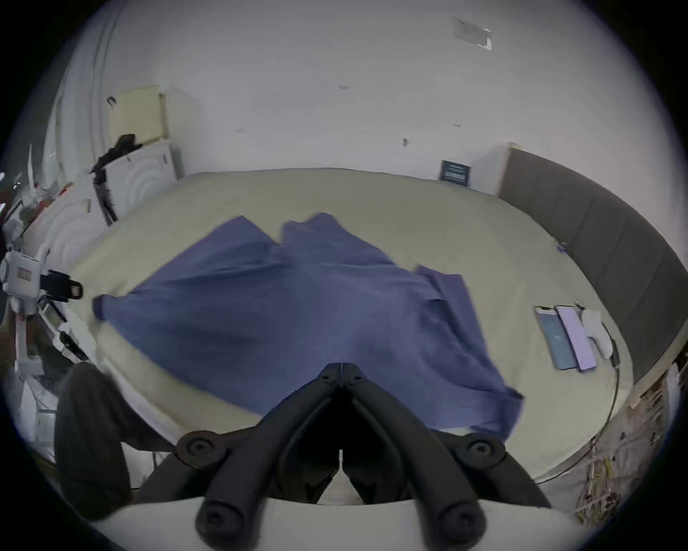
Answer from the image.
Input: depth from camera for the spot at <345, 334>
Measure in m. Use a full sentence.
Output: Looking through the camera, the spot at <345, 334> is about 0.245 m away.
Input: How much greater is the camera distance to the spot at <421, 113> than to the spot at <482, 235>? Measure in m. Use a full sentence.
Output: The range offset of the spot at <421, 113> beyond the spot at <482, 235> is 0.313 m.
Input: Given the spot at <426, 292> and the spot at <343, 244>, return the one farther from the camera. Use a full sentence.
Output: As for the spot at <426, 292> and the spot at <343, 244>, the farther away is the spot at <343, 244>.
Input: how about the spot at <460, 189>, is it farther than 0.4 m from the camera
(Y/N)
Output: Y
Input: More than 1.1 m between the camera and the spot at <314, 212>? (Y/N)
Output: N
